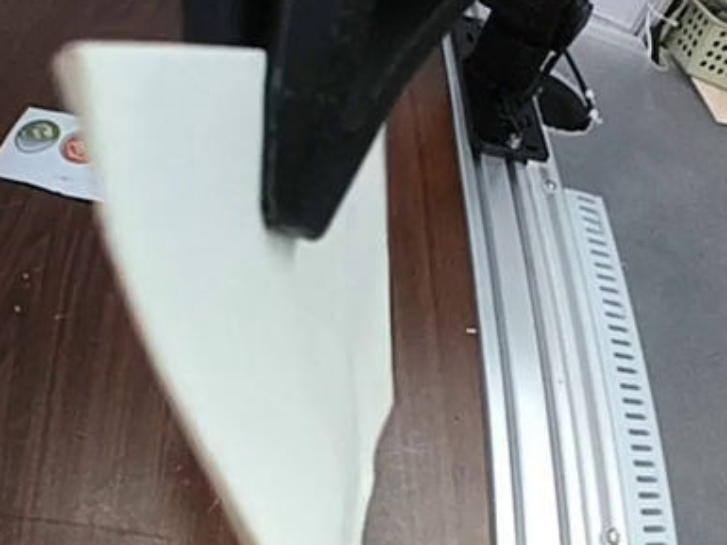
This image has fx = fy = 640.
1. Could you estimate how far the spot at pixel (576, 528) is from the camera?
about 33.4 cm
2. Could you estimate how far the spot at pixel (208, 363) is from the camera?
about 6.4 cm
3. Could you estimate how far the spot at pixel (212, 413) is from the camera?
about 6.4 cm
